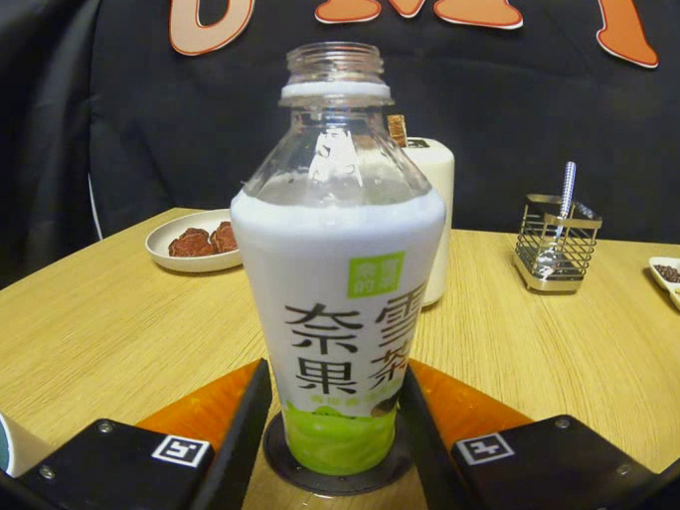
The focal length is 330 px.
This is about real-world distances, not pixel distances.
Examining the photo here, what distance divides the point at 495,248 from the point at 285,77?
46.4 cm

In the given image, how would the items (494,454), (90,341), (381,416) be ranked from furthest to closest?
(90,341) → (381,416) → (494,454)

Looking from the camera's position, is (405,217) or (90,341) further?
(90,341)

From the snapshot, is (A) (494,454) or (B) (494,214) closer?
(A) (494,454)

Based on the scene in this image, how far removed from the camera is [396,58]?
412 millimetres

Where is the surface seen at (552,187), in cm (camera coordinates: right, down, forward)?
(33.5, -11.5, 42.5)

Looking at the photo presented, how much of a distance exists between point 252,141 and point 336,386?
0.59 meters

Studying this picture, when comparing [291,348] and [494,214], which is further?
[494,214]

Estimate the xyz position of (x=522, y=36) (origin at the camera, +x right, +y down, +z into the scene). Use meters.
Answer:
(0.285, -0.376, 0.327)

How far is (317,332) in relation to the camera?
77mm

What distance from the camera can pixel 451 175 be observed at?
0.771ft

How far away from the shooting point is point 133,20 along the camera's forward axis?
0.51m

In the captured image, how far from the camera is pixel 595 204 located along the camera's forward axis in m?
0.41

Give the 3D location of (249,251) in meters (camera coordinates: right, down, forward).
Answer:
(-0.021, -0.001, 0.073)

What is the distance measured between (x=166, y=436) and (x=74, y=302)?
31.2 cm

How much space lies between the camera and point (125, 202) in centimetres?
77.3

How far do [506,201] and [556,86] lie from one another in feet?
0.76

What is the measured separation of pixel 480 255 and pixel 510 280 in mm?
65

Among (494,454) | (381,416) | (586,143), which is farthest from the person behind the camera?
(586,143)

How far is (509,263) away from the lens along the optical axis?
32.3 cm

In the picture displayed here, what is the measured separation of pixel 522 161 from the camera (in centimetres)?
42.3

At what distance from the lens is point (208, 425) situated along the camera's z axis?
0.285 feet

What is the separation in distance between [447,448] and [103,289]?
0.37m
